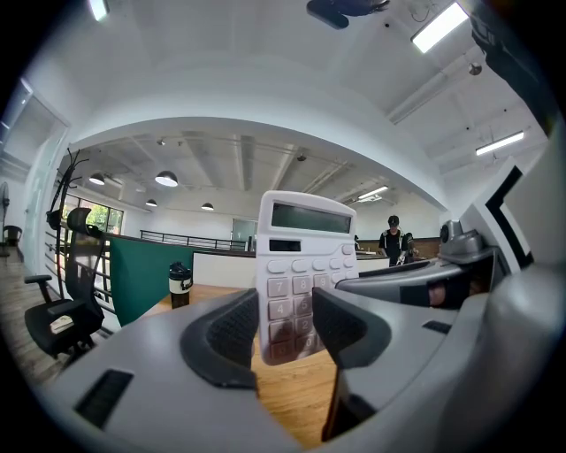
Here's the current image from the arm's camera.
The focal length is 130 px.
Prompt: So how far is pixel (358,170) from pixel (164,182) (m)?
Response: Around 5.04 metres

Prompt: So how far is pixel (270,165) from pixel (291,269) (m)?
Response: Around 4.61 metres

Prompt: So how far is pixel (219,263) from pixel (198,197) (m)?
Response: Around 5.88 metres

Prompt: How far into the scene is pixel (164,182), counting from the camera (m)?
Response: Around 2.27 metres

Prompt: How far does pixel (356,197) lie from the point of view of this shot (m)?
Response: Around 4.43 metres

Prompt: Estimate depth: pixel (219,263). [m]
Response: Around 0.78 metres

